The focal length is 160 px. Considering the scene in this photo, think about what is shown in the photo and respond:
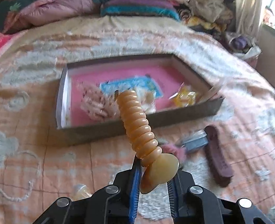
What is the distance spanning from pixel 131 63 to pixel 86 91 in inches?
7.23

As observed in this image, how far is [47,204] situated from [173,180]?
7.11 inches

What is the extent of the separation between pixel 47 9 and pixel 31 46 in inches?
25.82

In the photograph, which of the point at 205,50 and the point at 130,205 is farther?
the point at 205,50

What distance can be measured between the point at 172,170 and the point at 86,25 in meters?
0.962

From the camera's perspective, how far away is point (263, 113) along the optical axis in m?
0.325

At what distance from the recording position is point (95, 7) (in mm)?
1084

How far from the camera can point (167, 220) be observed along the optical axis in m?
0.165

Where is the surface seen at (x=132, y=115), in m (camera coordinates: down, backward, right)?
(0.002, -0.114, -0.004)

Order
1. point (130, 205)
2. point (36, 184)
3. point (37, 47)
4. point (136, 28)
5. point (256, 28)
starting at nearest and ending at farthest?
point (130, 205), point (36, 184), point (37, 47), point (136, 28), point (256, 28)

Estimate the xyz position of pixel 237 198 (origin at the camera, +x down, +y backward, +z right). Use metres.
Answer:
(0.130, -0.181, 0.148)

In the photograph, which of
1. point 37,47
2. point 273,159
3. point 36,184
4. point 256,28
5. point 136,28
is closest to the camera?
point 36,184

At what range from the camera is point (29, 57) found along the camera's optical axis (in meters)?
0.482

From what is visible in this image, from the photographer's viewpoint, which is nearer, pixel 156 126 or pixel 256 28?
pixel 156 126

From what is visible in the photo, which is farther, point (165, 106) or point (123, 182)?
point (165, 106)

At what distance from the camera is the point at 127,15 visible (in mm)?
1057

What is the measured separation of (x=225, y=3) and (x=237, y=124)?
200.5 cm

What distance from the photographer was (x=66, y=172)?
0.660 ft

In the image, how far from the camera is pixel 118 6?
3.323 ft

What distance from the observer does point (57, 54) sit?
1.573ft

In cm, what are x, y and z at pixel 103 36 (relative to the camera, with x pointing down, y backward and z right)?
(-31.8, -61.8, -14.7)

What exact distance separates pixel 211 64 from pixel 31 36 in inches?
39.18

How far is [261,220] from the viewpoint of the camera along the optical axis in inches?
1.70
